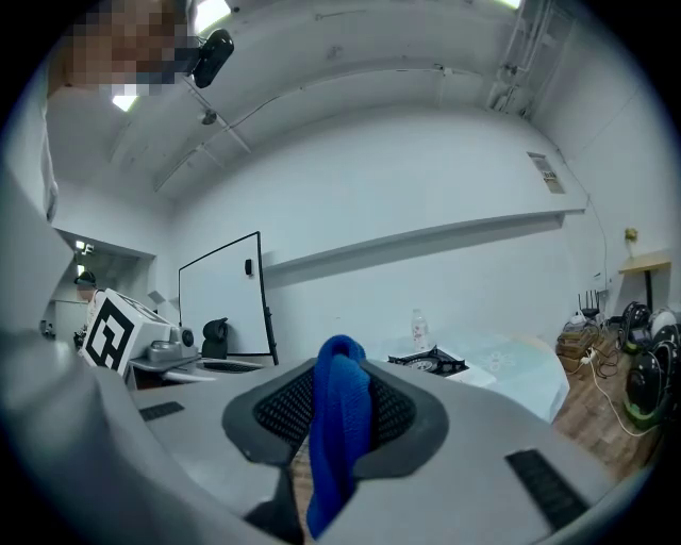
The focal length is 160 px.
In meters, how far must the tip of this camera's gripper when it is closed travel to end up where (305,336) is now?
1.234

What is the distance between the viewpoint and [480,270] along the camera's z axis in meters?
1.023

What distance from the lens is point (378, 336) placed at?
112.6 centimetres

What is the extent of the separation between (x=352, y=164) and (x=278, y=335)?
1591mm

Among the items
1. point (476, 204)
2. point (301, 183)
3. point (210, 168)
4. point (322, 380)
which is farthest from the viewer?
point (210, 168)

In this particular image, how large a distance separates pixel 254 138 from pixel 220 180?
25.49 inches

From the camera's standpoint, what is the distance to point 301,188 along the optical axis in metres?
1.250

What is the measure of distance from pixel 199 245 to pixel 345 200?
164.9cm

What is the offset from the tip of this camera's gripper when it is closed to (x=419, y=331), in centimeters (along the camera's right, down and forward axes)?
(39.3, 20.8, 60.9)

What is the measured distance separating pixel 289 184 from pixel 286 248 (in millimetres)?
614

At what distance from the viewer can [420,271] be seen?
44.21 inches

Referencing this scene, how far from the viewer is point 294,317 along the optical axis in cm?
127.5

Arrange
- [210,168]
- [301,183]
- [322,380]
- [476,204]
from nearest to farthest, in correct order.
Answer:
1. [322,380]
2. [476,204]
3. [301,183]
4. [210,168]

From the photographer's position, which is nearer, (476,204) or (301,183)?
(476,204)

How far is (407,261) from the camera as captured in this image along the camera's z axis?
3.784 feet

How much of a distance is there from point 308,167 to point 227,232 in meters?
0.992

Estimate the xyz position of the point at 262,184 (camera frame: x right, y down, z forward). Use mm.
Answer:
(-764, -913, 1355)

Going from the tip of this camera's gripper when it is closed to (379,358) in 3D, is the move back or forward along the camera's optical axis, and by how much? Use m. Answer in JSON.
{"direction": "forward", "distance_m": 0.708}

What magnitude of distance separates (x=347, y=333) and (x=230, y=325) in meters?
0.883

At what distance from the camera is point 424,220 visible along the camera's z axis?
101.9cm

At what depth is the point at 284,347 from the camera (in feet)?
4.127

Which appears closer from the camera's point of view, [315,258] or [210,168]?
[315,258]

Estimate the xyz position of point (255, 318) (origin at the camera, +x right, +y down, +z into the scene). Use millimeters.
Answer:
(-570, 275, 997)

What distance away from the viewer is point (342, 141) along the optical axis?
4.121 ft

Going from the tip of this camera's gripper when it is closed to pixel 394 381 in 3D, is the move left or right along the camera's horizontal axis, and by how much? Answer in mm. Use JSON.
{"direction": "right", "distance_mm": 32}

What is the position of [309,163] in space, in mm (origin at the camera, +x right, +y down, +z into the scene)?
(-287, -1053, 1281)

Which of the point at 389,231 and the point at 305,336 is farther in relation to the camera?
the point at 305,336
